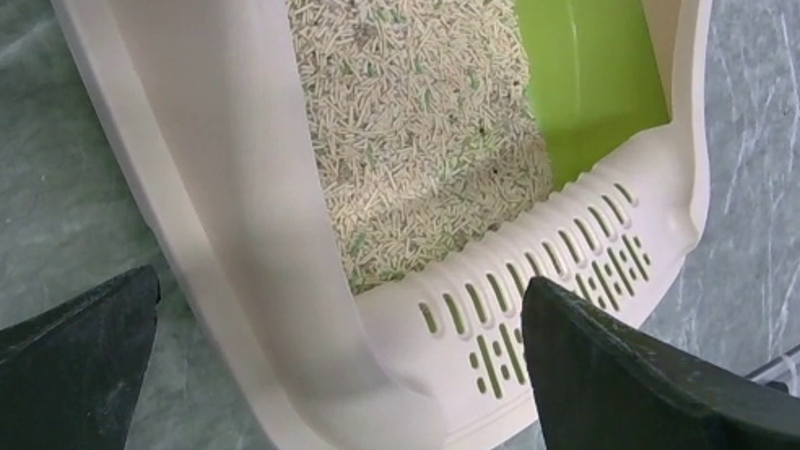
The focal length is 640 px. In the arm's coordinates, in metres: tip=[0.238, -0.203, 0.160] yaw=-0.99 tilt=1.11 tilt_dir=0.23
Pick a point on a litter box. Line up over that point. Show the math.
Litter box: pixel (386, 385)
Spot straight below the gripper: (253, 284)
Error right in the image ≈ 0.046 m
Error up in the image ≈ -0.032 m
Image right, in the arm's axes = (cos(yaw), sin(yaw)) = (cos(-0.99), sin(-0.99)) = (0.549, -0.836)
Image up, in the arm's axes = (-sin(yaw), cos(yaw)) = (0.836, 0.549)
Move = error right × image right + error up × image up = 0.046 × (0.549, -0.836) + (-0.032) × (0.836, 0.549) = (-0.001, -0.056) m
Target = tip + move = (0.238, -0.203) + (-0.001, -0.056) = (0.237, -0.259) m
Length of the move = √((-0.001)² + (-0.056)²) = 0.056 m
Lined up already (within 0.02 m)? 0.056 ≥ 0.02, so no
